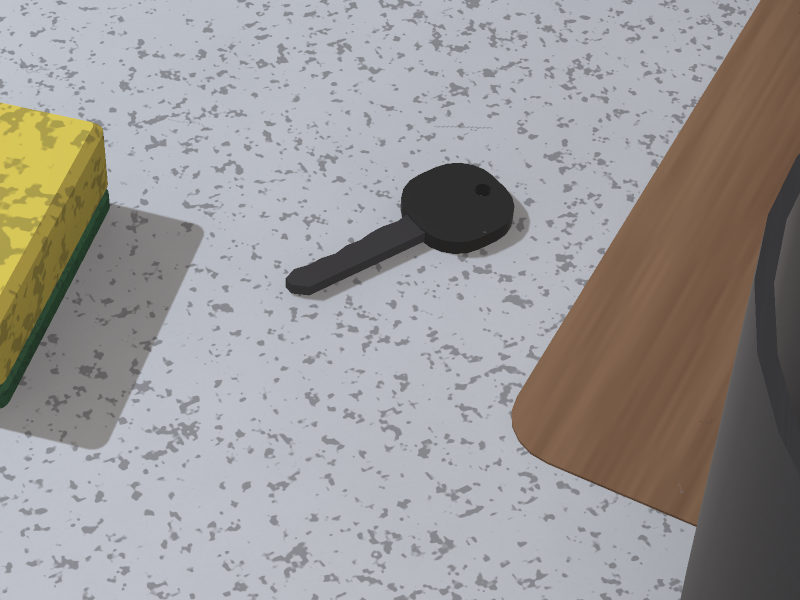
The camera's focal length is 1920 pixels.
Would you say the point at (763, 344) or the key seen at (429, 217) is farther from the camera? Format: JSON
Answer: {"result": "key seen at (429, 217)"}
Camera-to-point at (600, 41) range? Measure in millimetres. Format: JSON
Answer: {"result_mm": 477}
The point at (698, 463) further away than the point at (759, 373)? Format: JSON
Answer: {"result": true}
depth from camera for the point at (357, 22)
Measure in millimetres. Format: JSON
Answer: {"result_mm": 477}
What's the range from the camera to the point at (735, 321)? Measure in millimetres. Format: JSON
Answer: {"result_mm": 415}
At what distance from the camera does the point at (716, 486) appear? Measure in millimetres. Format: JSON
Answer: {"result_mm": 316}
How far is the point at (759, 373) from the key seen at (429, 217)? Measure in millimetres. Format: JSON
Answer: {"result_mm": 156}
